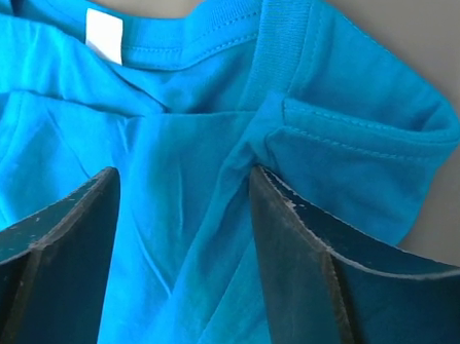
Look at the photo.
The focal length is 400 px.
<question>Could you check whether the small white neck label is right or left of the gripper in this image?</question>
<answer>left</answer>
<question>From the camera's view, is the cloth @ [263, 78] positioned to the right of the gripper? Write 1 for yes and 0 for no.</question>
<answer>1</answer>
